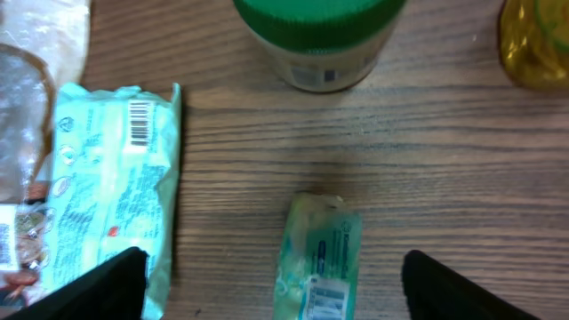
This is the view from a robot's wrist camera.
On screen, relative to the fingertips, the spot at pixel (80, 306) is lower.
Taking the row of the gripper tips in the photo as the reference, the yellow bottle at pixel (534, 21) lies above it.
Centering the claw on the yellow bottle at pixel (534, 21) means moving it 10.8 cm to the right and 7.4 cm up.
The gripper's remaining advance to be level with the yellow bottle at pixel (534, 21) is 6.5 cm.
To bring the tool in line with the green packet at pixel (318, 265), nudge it right.
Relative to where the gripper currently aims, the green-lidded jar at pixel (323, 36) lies 1.3 cm to the right and 6.9 cm up.
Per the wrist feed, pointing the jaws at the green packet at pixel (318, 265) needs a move down.
